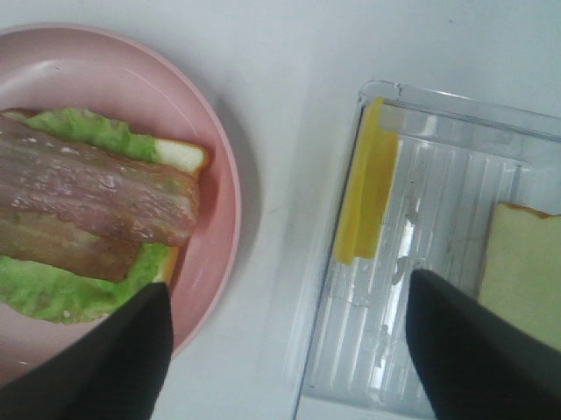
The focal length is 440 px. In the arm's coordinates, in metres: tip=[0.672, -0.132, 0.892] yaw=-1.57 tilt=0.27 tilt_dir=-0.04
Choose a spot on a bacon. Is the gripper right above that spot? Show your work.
Bacon: at (119, 197)
Going straight down, the gripper lands at: (271, 221)
Gap right in the picture ≈ -0.083 m
Gap up in the picture ≈ 0.017 m
Picture right, in the arm's axes = (cos(yaw), sin(yaw)) = (cos(-1.57), sin(-1.57)) = (0.001, -1.000)
Picture up, in the arm's axes = (-sin(yaw), cos(yaw)) = (1.000, 0.001)
Move = gap right · picture right + gap up · picture up = -0.083 · (0.001, -1.000) + 0.017 · (1.000, 0.001) = (0.017, 0.083) m
Goal = tip + move = (0.672, -0.132) + (0.017, 0.083) = (0.689, -0.049) m
Length of the move = √(0.017² + 0.083²) = 0.085 m
Lined up (within 0.02 m)? 0.085 ≥ 0.02, so no
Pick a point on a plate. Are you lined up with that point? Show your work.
Plate: at (55, 66)
Going straight down, the gripper lands at: (271, 221)
Gap right in the picture ≈ -0.129 m
Gap up in the picture ≈ 0.092 m
Picture right, in the arm's axes = (cos(yaw), sin(yaw)) = (cos(-1.57), sin(-1.57)) = (0.001, -1.000)
Picture up, in the arm's axes = (-sin(yaw), cos(yaw)) = (1.000, 0.001)
Move = gap right · picture right + gap up · picture up = -0.129 · (0.001, -1.000) + 0.092 · (1.000, 0.001) = (0.092, 0.129) m
Goal = tip + move = (0.672, -0.132) + (0.092, 0.129) = (0.764, -0.003) m
Length of the move = √(0.092² + 0.129²) = 0.158 m
Lined up (within 0.02 m)? 0.158 ≥ 0.02, so no
